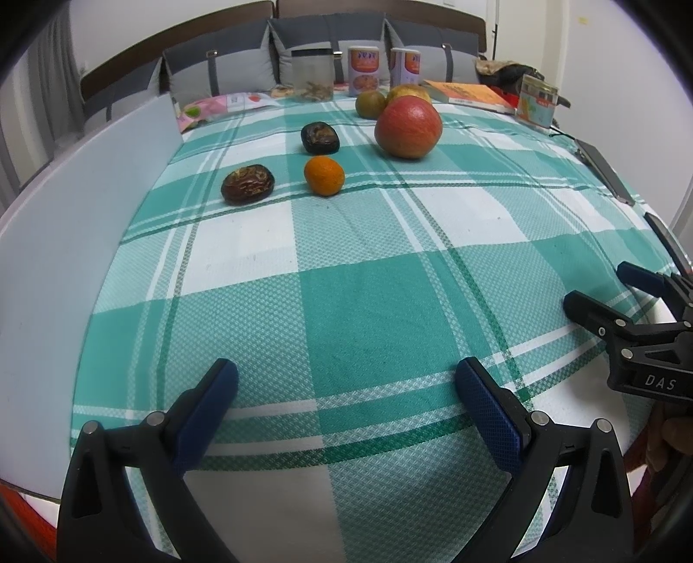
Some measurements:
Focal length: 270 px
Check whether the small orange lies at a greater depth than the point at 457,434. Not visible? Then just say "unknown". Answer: Yes
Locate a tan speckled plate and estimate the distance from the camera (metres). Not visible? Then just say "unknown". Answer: unknown
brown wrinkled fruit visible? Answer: Yes
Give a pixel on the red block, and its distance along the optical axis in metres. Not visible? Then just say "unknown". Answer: unknown
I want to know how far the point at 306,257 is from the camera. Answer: 0.156 m
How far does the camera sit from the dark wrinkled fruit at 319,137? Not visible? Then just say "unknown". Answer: 0.240 m
